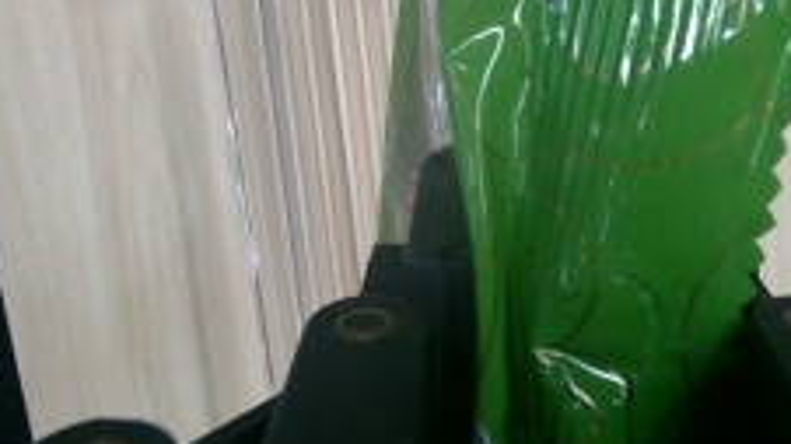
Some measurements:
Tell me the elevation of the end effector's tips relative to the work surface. 198 mm.
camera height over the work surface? 307 mm.
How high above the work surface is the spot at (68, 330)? 0 mm.
